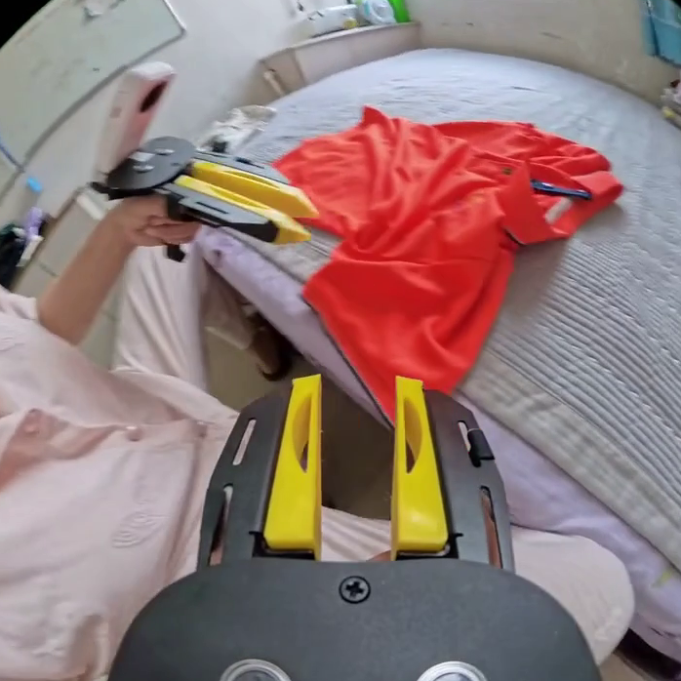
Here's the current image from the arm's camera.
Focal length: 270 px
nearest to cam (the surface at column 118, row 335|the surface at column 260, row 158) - the surface at column 118, row 335
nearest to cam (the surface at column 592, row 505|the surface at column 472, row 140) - the surface at column 592, row 505
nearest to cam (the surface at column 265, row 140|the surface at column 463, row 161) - the surface at column 463, row 161
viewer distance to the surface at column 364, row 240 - 34.4 centimeters
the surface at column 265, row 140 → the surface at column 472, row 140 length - 62.6 centimeters
